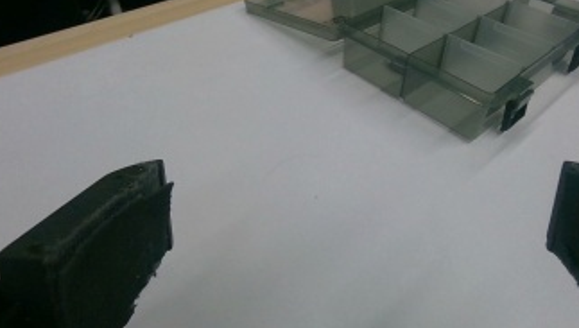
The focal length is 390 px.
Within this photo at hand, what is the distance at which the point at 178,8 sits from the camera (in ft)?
1.406

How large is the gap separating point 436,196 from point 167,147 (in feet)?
0.576

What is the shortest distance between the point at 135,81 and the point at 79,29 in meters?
0.132

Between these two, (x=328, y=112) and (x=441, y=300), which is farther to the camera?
(x=328, y=112)

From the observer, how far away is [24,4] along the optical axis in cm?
122.6

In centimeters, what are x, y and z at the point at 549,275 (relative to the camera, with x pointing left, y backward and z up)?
(-13.5, -19.2, -5.8)

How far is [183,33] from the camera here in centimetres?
37.1

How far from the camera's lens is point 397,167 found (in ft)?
0.810

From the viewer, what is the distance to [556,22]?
0.976 feet

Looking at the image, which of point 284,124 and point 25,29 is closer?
point 284,124

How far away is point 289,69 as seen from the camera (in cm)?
32.6

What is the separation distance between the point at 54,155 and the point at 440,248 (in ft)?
0.805

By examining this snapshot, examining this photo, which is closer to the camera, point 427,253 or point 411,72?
point 427,253

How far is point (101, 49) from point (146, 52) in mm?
41

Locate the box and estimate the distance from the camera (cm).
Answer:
(456, 49), 28.0 cm

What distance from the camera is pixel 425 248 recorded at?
207 millimetres

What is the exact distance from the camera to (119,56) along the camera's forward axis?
34.5 cm

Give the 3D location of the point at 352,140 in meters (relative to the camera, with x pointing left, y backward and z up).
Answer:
(-0.044, -0.266, 0.016)
